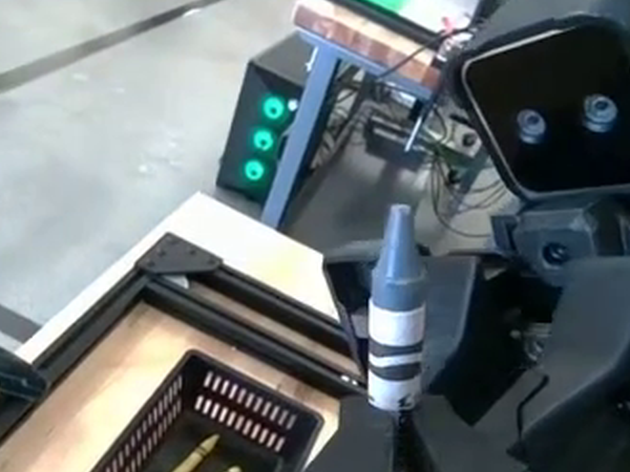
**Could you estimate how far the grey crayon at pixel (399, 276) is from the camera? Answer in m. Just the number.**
0.092

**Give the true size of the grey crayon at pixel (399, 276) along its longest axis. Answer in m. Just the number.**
0.032

